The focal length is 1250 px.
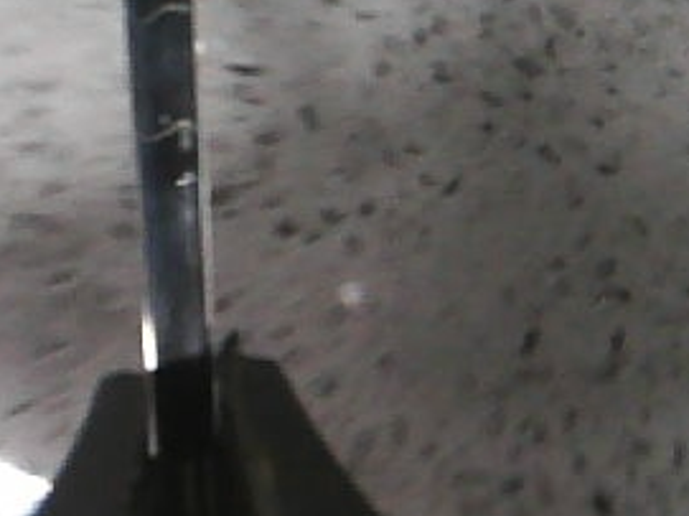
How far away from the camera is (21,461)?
0.148m

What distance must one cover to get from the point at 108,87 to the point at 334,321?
3.8cm

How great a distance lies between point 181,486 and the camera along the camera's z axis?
0.107m

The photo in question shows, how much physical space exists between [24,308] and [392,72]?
0.167 feet

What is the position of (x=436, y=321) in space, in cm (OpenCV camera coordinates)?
(1.0, 0.7, 14.9)

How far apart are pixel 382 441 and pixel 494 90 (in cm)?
4.3

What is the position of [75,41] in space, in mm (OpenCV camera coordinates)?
(-31, -25, 140)

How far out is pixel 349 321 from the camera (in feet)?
0.487

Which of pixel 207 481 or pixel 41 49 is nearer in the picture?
pixel 207 481

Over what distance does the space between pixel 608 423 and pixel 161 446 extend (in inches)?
2.61

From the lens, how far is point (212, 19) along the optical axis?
0.462 ft

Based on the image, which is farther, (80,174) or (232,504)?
(80,174)

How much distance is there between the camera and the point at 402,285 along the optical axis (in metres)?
0.148

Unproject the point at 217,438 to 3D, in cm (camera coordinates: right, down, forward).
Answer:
(-1.1, 1.5, 10.9)

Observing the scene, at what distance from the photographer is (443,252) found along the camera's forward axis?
14.8 centimetres

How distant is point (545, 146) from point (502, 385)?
28mm

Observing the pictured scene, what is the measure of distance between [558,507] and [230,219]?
0.165 feet

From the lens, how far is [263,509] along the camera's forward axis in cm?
9.0

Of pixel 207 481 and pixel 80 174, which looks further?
pixel 80 174

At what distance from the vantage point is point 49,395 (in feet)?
0.482

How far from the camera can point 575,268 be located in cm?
14.9
